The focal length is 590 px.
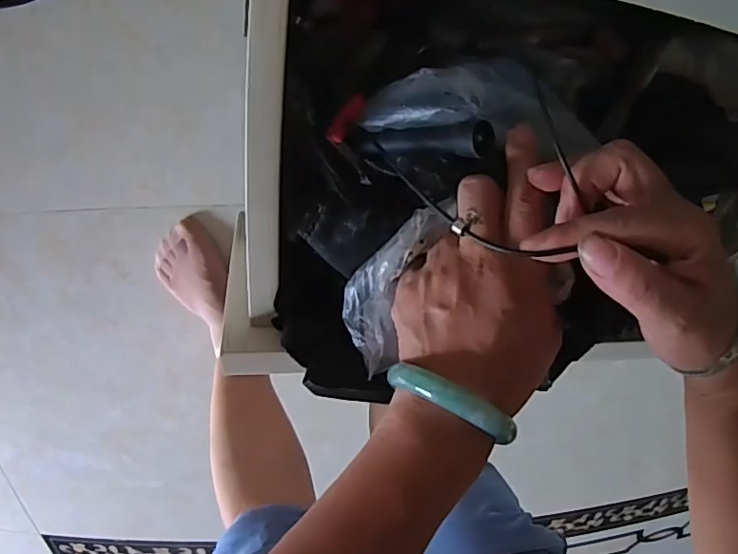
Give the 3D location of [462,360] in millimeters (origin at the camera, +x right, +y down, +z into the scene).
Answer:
(42, 38, 260)

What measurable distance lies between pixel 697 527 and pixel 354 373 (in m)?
0.22

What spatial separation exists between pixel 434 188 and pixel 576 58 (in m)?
0.15

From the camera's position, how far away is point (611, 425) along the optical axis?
112.9cm

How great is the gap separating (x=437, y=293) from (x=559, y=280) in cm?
6.7

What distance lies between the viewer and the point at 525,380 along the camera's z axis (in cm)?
27.0

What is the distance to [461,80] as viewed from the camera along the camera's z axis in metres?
0.29

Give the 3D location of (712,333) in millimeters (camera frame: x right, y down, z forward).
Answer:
(151, 24, 227)

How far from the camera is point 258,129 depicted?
0.29 m

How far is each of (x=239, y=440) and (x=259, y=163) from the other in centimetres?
43.3

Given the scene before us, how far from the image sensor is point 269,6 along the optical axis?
257 millimetres

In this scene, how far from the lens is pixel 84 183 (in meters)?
0.68

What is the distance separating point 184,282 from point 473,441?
57.9 cm

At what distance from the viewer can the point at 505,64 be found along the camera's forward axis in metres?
0.31

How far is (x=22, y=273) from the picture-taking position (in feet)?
2.41

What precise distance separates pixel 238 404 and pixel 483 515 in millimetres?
335

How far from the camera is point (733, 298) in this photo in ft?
0.77

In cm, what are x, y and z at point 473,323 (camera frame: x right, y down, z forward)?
(4.7, 2.1, 26.3)
